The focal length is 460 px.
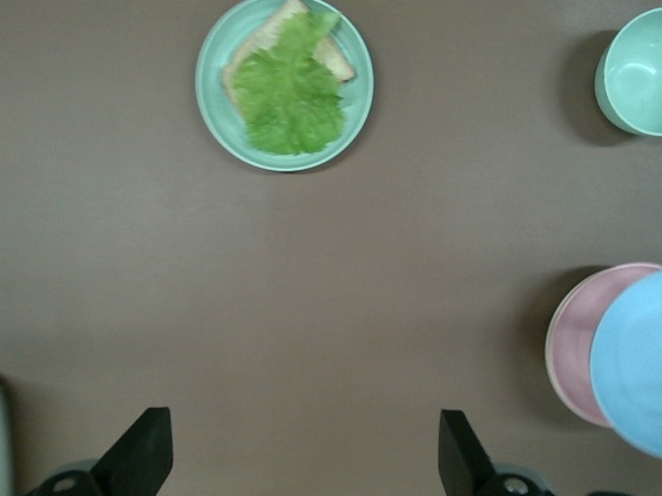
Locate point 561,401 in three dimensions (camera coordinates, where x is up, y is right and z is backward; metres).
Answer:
(-0.194, 0.291, -0.561)

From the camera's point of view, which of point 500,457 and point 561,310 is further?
point 500,457

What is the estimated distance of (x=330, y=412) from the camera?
56.1 centimetres

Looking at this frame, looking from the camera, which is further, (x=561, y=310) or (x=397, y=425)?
(x=397, y=425)

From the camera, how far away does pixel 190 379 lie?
1.831ft

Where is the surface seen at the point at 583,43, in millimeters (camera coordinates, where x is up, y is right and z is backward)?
(242, 300, -543)

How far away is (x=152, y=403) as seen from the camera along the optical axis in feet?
1.838

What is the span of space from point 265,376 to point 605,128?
0.511m

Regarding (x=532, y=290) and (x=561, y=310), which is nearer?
(x=561, y=310)

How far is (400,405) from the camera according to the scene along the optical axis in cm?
56.1

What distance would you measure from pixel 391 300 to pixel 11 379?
48.5 cm

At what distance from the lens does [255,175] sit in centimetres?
54.9

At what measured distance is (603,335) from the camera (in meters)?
0.442

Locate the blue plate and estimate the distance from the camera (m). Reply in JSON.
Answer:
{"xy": [656, 360], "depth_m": 0.445}

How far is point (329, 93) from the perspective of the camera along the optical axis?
513 mm

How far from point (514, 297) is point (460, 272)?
74 millimetres

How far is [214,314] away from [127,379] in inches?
5.42

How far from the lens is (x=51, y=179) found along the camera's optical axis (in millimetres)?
549
